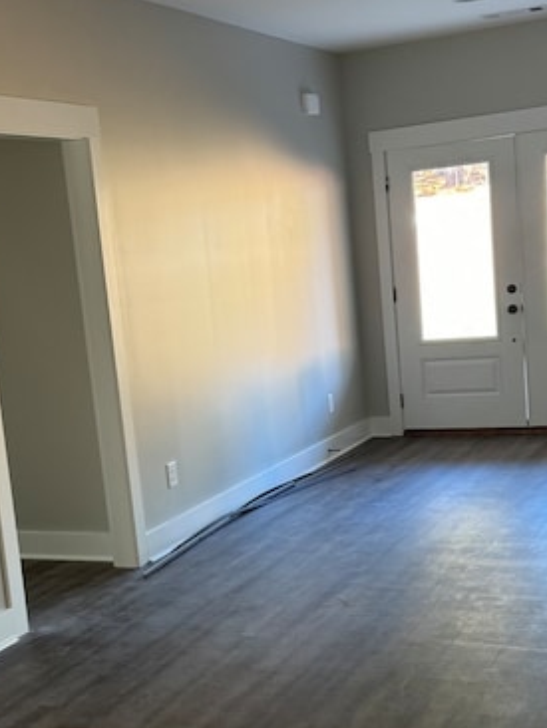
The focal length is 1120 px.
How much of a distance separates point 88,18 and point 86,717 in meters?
3.26

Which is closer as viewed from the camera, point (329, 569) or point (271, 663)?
point (271, 663)

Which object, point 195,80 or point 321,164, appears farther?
point 321,164

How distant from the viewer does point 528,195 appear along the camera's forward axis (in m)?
7.82

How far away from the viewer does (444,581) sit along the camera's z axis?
4850 mm

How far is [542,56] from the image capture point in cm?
773

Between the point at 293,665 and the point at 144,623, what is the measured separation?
903 millimetres

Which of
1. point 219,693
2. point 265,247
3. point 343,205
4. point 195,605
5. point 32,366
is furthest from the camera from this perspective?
point 343,205

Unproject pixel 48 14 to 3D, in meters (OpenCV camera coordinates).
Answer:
(-1.00, -1.54, 5.10)

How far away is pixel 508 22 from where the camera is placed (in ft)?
25.3

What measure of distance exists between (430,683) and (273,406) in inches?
134

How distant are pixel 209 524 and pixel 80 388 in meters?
1.09

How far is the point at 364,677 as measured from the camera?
390 centimetres

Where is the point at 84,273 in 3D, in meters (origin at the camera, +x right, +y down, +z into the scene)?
(-0.91, -0.43, 5.41)

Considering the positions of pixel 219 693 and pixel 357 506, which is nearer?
pixel 219 693

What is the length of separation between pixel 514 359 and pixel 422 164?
5.05ft

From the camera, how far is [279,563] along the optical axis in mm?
5393

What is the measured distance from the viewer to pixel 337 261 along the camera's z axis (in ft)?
26.9

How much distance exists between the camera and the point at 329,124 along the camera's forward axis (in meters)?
8.14

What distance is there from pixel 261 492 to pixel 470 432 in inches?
83.3

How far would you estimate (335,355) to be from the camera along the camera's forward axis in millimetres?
8055

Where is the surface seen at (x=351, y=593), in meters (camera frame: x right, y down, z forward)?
(0.34, 1.00, 4.84)

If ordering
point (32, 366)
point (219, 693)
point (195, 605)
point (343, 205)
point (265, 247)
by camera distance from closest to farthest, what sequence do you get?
point (219, 693) < point (195, 605) < point (32, 366) < point (265, 247) < point (343, 205)
